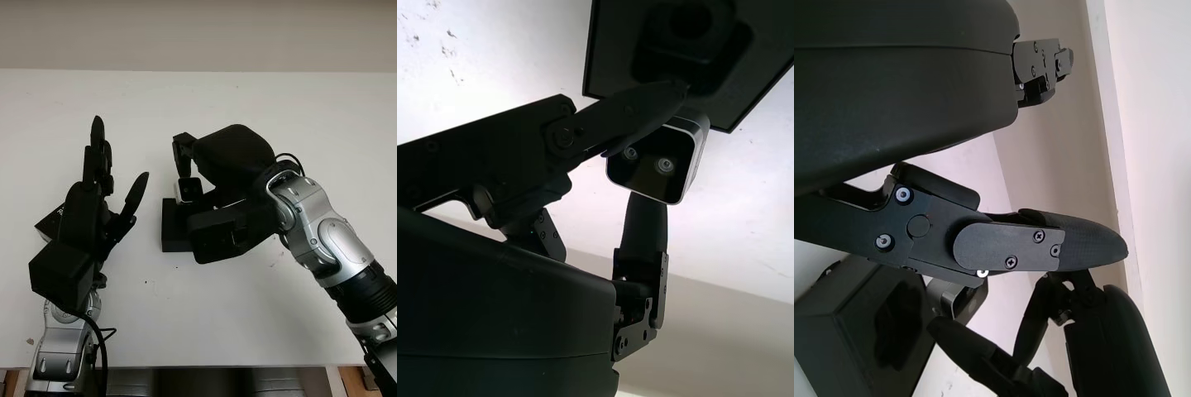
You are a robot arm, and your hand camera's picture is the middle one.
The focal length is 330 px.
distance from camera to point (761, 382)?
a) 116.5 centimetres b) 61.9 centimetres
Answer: b
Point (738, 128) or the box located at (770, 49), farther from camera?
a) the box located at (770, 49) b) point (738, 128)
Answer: b
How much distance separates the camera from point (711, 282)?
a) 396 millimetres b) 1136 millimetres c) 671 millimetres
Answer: c
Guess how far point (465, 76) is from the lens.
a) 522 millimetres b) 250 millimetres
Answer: b
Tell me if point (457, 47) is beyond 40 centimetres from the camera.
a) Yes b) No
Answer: b
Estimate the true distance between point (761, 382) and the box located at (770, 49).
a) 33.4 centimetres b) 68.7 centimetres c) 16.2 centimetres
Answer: b
